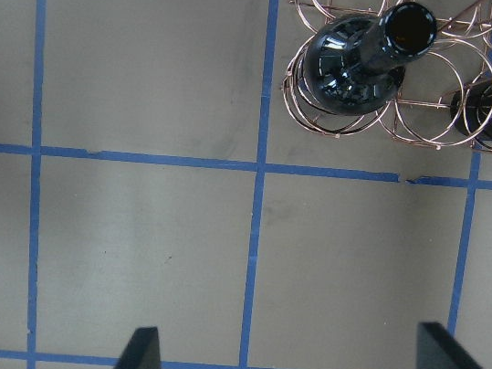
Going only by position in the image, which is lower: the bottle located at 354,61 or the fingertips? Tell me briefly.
In the image, the fingertips appear lower than the bottle located at 354,61.
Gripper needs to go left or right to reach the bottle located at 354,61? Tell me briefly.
Aligning the TCP with the bottle located at 354,61 requires a shift to the right.
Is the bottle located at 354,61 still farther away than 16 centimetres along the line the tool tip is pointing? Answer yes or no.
No.
